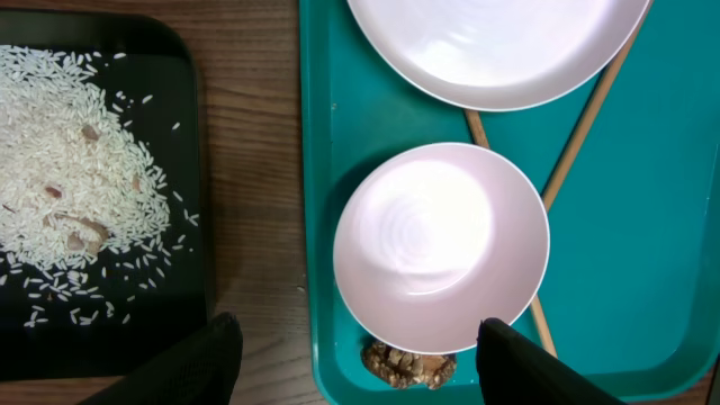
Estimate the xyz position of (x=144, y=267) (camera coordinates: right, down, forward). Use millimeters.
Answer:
(-135, 40, 227)

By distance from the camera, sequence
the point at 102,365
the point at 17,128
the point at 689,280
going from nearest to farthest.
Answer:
the point at 17,128
the point at 102,365
the point at 689,280

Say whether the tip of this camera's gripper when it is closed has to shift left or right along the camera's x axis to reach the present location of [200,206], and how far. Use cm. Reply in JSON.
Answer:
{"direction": "left", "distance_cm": 9.1}

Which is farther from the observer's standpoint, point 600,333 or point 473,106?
point 600,333

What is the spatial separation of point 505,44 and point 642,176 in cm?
13.7

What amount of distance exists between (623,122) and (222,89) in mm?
260

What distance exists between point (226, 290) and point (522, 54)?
0.785 feet

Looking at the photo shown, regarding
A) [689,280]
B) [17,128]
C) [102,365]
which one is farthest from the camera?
[689,280]

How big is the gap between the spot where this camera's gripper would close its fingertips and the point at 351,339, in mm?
168

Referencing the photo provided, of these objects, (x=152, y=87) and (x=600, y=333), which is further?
(x=600, y=333)

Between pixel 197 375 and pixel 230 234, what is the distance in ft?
0.554

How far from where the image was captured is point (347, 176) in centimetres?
23.0

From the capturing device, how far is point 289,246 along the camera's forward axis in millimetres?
238

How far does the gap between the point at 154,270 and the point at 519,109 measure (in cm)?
24.3

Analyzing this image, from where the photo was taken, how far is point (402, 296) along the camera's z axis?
0.232 metres

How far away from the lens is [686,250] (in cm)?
26.7

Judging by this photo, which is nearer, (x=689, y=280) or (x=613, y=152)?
(x=613, y=152)

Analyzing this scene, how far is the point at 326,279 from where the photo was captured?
9.38 inches

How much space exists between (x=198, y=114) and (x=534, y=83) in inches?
7.79

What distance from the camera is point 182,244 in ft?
0.745

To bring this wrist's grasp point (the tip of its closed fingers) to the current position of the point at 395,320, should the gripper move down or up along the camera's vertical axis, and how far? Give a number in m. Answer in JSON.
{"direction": "down", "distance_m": 0.036}

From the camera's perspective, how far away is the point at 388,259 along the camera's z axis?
0.747ft

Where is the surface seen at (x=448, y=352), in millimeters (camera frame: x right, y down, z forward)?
(50, 86, 209)

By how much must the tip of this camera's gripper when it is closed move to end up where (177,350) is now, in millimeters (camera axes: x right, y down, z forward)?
(-35, -5, -24)

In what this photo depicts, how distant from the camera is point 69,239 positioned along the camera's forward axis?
216mm

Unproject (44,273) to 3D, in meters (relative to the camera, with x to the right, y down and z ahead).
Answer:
(-0.194, 0.043, 0.221)

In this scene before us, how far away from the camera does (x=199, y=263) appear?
23.0 cm
